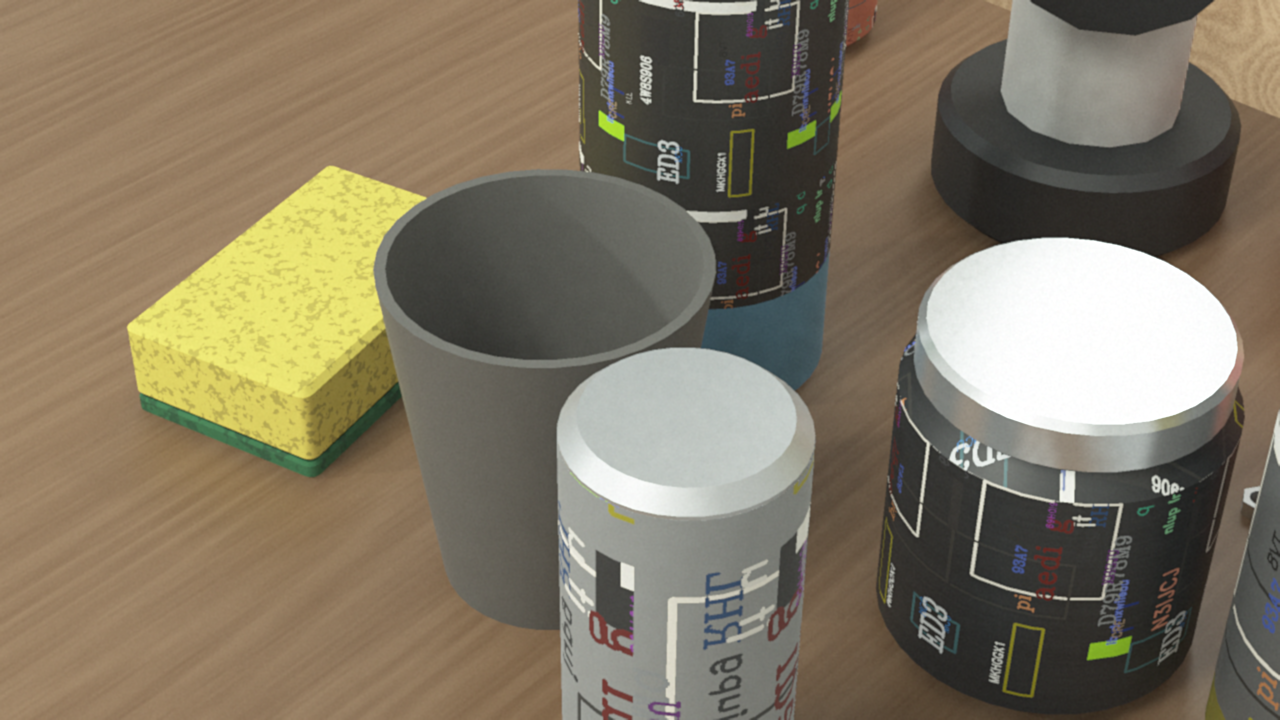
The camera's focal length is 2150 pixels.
- estimated depth of the surface at 589,68: 60.1 cm.
- the jar at 1058,474 depth (from camera): 50.4 cm.
- farther-by the sponge at 281,330 vs the surface at 1083,548: 11.6 cm.
- distance camera to the cup at 524,301: 58.9 cm.
